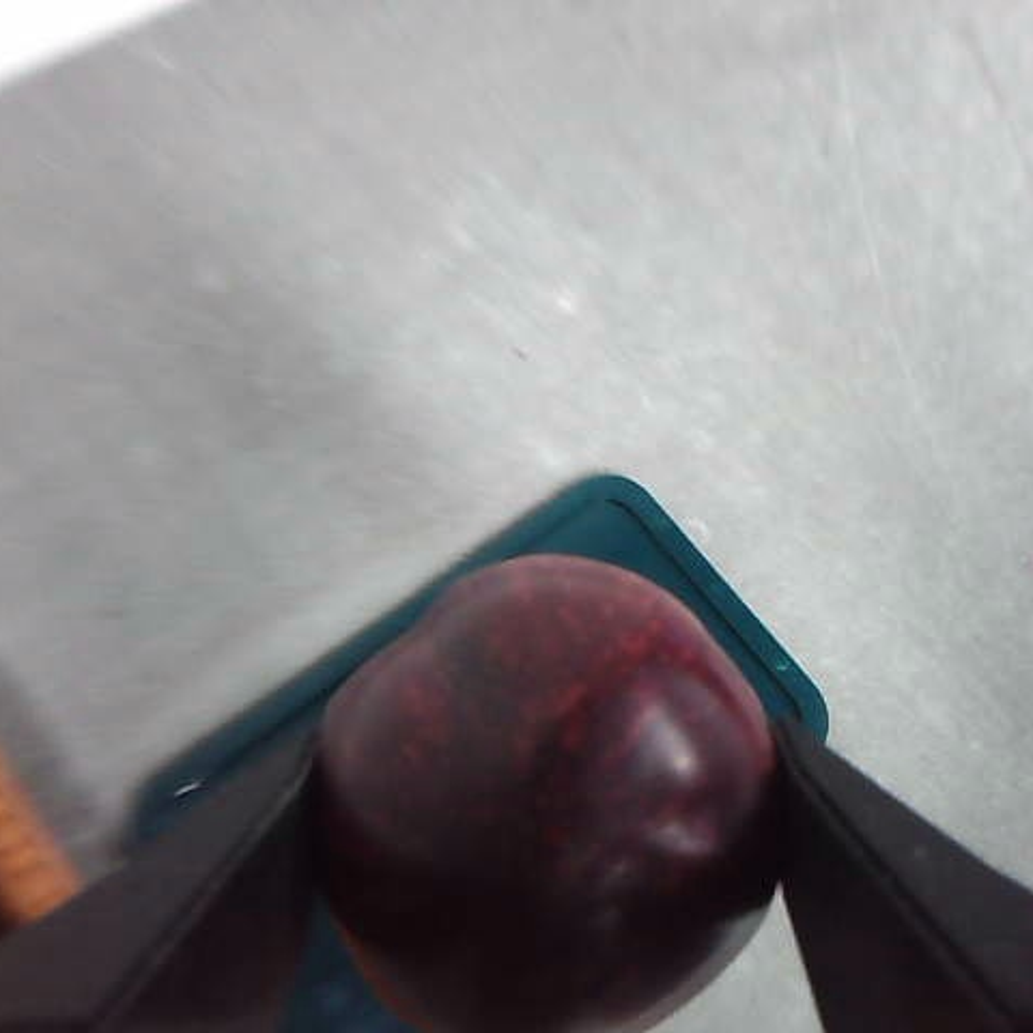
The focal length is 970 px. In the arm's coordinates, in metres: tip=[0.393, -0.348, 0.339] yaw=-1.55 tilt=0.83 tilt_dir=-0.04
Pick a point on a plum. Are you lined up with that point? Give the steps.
Plum: pixel (547, 808)
Going straight down, the gripper lands at: (560, 752)
Error right in the picture ≈ -0.003 m
Error up in the picture ≈ -0.011 m
Picture right, in the arm's axes = (cos(yaw), sin(yaw)) = (cos(-1.55), sin(-1.55)) = (0.021, -1.000)
Picture up, in the arm's axes = (-sin(yaw), cos(yaw)) = (1.000, 0.021)
Move = error right × picture right + error up × picture up = -0.003 × (0.021, -1.000) + (-0.011) × (1.000, 0.021) = (-0.011, 0.003) m
New position = tip + move = (0.393, -0.348) + (-0.011, 0.003) = (0.382, -0.345) m
Distance to move = √((-0.011)² + 0.003²) = 0.011 m
Lined up (within 0.02 m)? 0.011 < 0.02, so yes
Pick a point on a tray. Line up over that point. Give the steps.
Tray: pixel (709, 577)
Going straight down, the gripper lands at: (560, 752)
Error right in the picture ≈ 0.091 m
Error up in the picture ≈ 0.153 m
Picture right, in the arm's axes = (cos(yaw), sin(yaw)) = (cos(-1.55), sin(-1.55)) = (0.021, -1.000)
Picture up, in the arm's axes = (-sin(yaw), cos(yaw)) = (1.000, 0.021)
Move = error right × picture right + error up × picture up = 0.091 × (0.021, -1.000) + 0.153 × (1.000, 0.021) = (0.155, -0.088) m
New position = tip + move = (0.393, -0.348) + (0.155, -0.088) = (0.548, -0.436) m
Distance to move = √(0.155² + (-0.088)²) = 0.178 m
Lined up before moving (within 0.02 m)? 0.178 ≥ 0.02, so no
